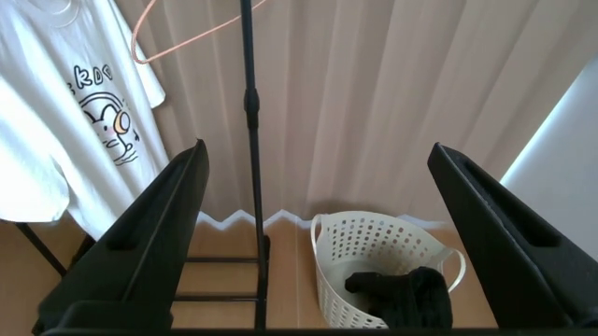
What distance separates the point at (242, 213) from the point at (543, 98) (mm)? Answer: 1258
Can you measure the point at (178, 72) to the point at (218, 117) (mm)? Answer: 211
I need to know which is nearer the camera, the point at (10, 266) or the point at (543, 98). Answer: point at (543, 98)
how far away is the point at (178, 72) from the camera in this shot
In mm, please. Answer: 887
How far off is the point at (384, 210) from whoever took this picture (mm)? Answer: 1394
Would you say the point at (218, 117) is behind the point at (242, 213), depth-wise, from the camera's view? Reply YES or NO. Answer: NO
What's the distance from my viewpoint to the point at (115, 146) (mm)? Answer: 726
